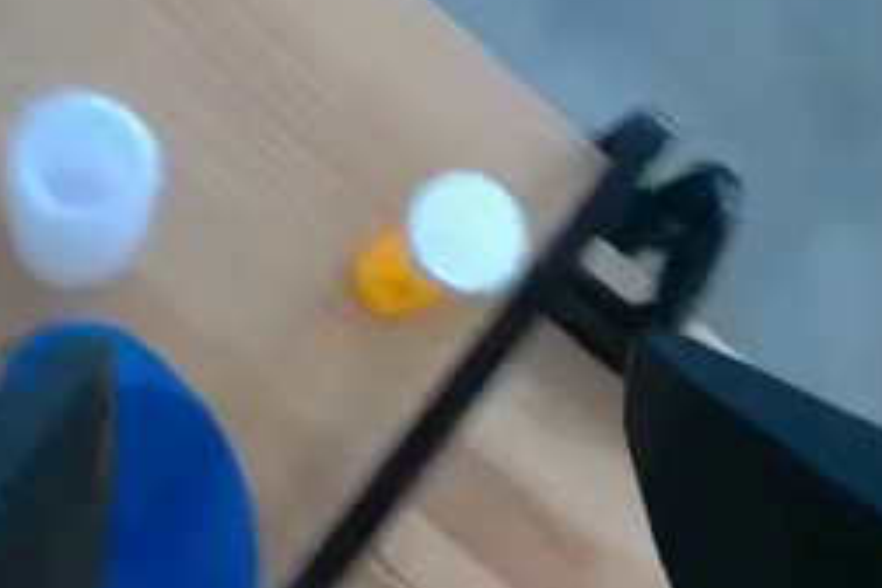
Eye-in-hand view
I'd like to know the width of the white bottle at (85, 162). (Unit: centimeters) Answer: 3.2 cm.
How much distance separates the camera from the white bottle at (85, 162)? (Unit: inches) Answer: 9.2 in.
